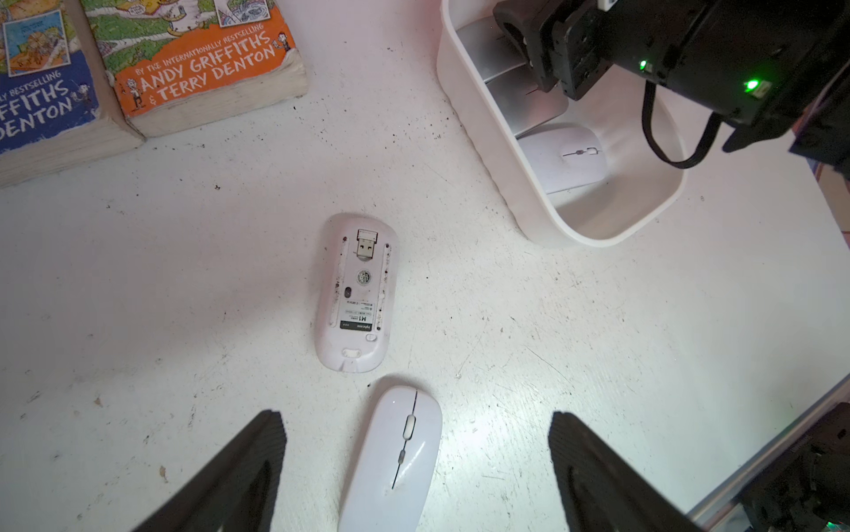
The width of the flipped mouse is 5.3 cm.
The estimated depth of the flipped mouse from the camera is 22.5 cm.
